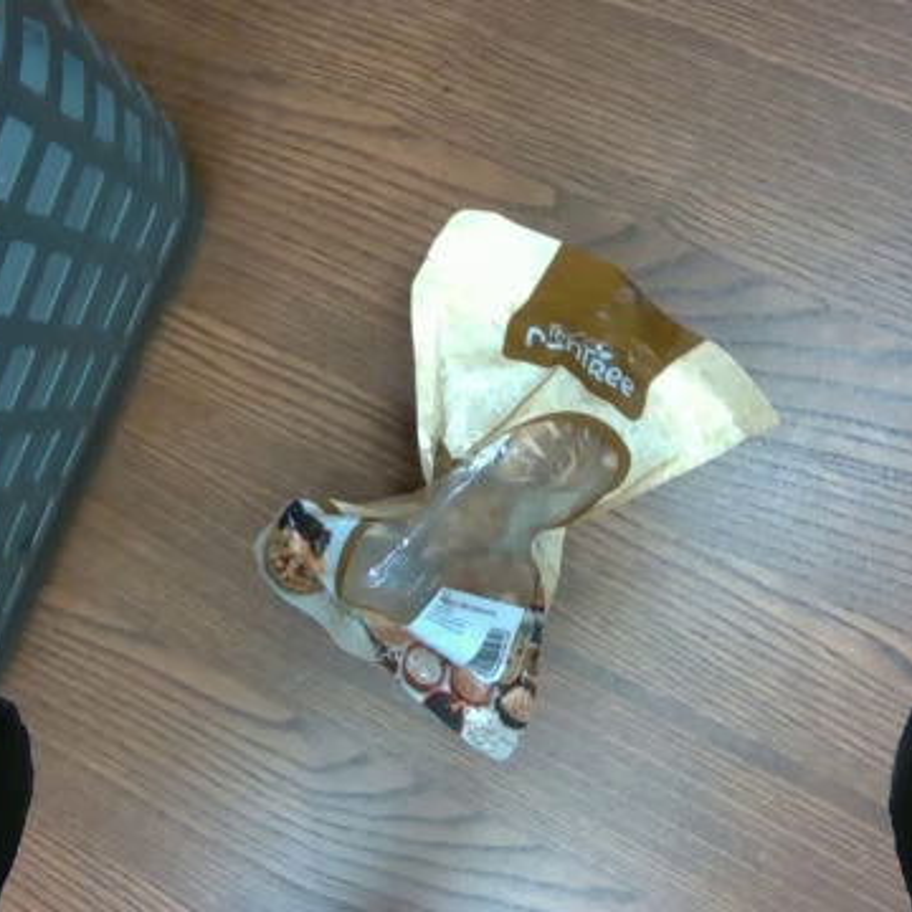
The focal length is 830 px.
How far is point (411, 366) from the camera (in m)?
0.396
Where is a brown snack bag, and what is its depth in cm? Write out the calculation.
Position in the image: (581, 401)
Edge pixels: (354, 656), (638, 289)
Apparent size = sqrt((638 - 354)**2 + (656 - 289)**2) = 464 px
Actual size ~ 19.4 cm
Depth = focal length * actual size / apparent size = 830 * 19.4 / 464 = 34.7 cm
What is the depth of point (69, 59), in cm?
26.3
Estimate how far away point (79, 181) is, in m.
0.297
